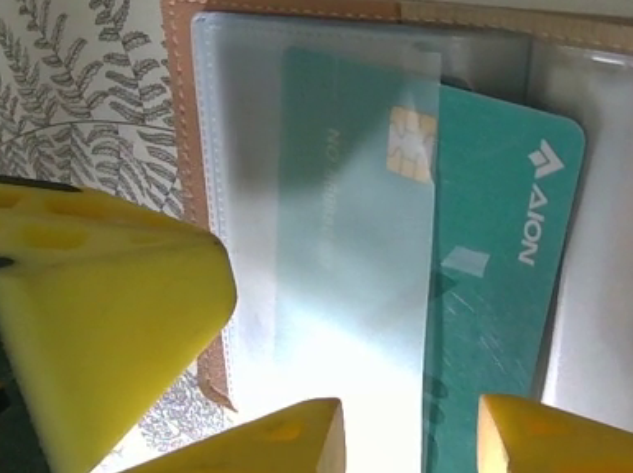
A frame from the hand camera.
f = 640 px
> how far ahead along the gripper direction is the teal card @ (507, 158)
1.7cm
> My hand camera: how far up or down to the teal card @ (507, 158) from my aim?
3.5cm up
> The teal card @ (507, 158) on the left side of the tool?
No
